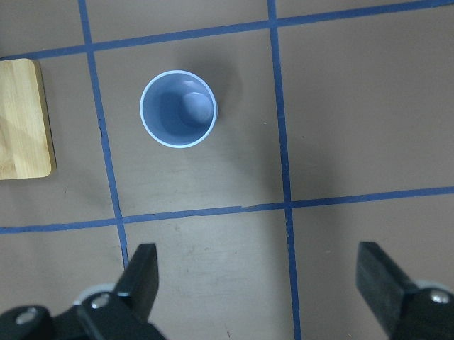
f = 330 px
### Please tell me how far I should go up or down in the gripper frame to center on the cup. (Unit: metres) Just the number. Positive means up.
+0.061

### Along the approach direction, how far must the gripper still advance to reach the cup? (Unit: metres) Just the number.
0.291

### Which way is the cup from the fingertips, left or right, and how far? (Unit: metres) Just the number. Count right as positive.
-0.088

